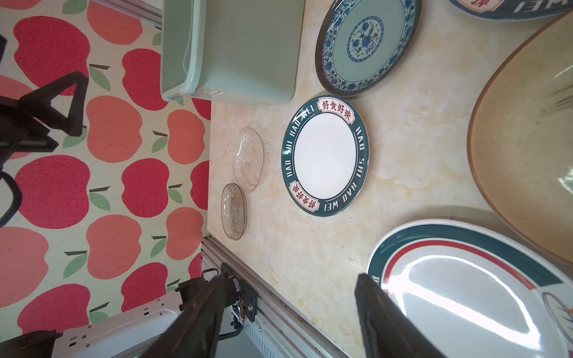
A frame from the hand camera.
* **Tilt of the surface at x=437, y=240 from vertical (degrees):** 61°
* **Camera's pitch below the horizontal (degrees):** 40°
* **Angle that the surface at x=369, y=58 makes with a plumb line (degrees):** 89°
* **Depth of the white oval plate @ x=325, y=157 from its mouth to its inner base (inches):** 0.6 inches
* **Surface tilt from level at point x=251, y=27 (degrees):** 81°
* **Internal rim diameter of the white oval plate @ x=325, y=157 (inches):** 6.5 inches
